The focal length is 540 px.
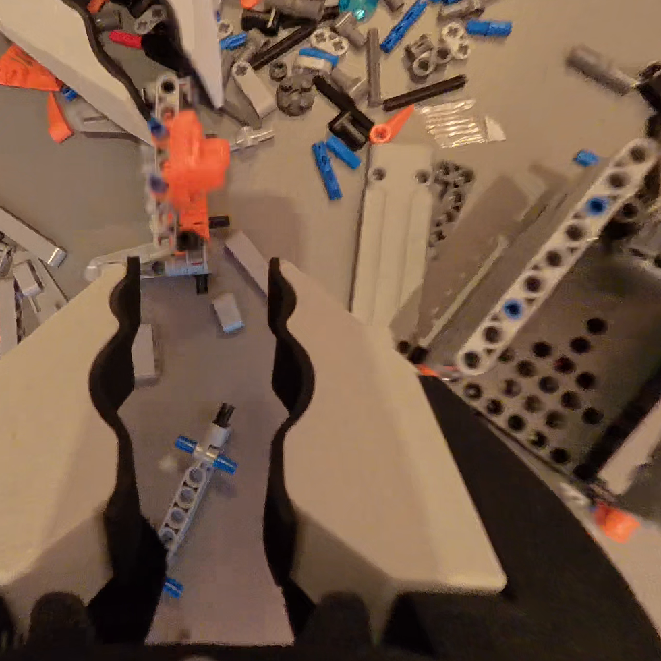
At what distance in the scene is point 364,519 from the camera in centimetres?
7.3

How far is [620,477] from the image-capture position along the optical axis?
8.30 inches

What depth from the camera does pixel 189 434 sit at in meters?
0.213

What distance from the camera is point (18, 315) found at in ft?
0.675

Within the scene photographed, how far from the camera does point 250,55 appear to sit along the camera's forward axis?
0.217 m

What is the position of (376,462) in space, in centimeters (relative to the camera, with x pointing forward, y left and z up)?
(8.1, -0.5, -1.9)

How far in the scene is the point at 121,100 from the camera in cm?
16.9

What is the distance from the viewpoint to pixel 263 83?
222 millimetres

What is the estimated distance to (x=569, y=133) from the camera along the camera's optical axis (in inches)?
9.00

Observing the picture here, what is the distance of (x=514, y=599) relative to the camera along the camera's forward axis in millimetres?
69
